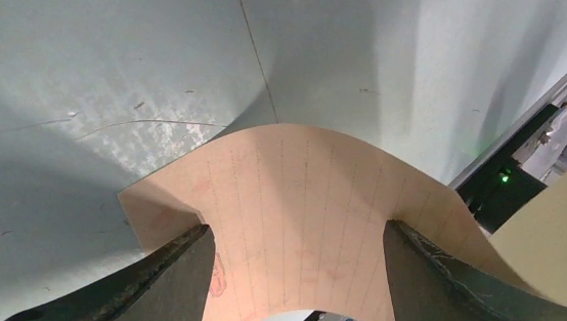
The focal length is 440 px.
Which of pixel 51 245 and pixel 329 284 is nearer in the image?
pixel 51 245

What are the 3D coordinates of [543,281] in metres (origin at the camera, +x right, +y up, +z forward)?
(0.066, -0.030, 0.107)

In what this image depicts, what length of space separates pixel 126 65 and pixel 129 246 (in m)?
0.058

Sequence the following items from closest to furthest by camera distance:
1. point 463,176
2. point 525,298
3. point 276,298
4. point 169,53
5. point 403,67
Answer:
point 525,298, point 169,53, point 403,67, point 276,298, point 463,176

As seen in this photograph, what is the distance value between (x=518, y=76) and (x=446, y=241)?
8.35 inches

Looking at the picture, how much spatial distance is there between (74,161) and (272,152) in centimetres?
5.7

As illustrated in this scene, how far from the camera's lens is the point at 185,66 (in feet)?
0.347

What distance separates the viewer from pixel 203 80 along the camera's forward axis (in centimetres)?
11.2

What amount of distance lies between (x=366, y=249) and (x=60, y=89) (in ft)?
0.374

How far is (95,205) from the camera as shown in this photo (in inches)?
4.41

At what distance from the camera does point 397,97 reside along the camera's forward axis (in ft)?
0.621

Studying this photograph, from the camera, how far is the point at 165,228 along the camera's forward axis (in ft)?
0.442

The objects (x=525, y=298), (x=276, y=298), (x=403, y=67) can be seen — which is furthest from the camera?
(x=276, y=298)

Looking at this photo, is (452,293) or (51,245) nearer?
(452,293)

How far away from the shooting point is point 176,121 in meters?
0.114

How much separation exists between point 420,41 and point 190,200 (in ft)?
0.358

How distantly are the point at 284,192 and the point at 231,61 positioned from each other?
0.052 metres

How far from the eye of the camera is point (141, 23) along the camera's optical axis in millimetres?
92

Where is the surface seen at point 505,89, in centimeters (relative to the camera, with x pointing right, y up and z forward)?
(14.8, 4.7, 28.9)

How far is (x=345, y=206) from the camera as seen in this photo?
14.8cm

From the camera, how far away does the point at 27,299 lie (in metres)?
0.114

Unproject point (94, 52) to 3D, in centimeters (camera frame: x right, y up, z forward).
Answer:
(-3.7, 2.1, 8.9)

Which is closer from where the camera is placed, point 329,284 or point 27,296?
point 27,296
